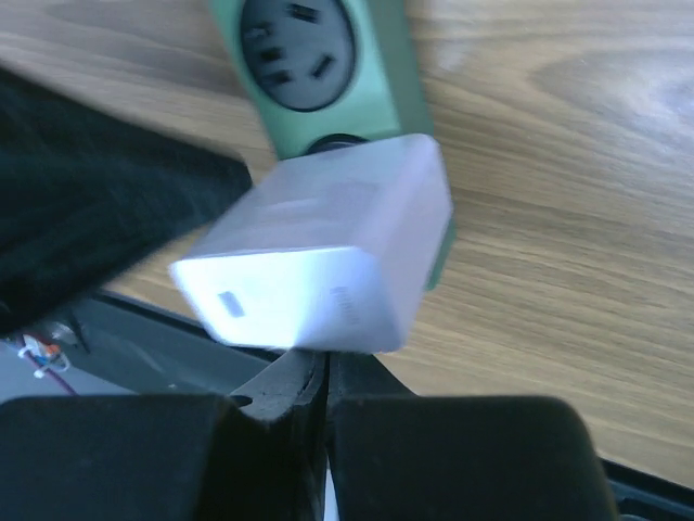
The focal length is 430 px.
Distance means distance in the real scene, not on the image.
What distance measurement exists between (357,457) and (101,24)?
0.198 meters

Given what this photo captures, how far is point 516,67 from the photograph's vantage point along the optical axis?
12.7cm

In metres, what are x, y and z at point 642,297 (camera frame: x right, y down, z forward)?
(0.111, 0.013, 0.160)

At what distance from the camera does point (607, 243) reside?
152 millimetres

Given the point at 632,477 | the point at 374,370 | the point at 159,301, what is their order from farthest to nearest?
the point at 159,301 → the point at 632,477 → the point at 374,370

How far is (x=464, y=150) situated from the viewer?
5.84 inches

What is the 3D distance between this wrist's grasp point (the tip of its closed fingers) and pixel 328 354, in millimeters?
47

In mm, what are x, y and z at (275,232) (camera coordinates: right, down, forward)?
(-17, -7, 98)

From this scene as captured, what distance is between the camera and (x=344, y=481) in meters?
0.030

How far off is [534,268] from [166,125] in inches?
6.53

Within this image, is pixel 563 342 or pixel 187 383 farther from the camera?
pixel 187 383

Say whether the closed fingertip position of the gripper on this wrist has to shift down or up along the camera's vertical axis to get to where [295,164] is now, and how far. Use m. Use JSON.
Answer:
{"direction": "up", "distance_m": 0.050}

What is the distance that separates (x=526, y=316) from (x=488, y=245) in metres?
0.040

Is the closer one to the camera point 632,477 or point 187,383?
point 632,477

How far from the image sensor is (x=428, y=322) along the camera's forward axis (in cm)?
20.7

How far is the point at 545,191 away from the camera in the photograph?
0.148 m

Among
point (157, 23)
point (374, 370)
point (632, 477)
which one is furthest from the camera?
point (632, 477)

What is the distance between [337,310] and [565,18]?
0.101 metres

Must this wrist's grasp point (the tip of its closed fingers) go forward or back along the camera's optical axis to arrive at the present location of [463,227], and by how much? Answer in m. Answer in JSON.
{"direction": "forward", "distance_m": 0.019}

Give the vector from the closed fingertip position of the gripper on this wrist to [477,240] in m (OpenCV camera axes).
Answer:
(0.056, -0.028, 0.020)

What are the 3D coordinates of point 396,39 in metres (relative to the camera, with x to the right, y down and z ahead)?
(0.013, -0.064, 0.122)

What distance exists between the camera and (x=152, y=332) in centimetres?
30.7

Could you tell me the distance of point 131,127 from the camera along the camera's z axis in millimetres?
117

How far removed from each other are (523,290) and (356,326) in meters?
0.107

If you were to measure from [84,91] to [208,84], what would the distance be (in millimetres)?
68

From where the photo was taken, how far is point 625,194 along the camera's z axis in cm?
13.9
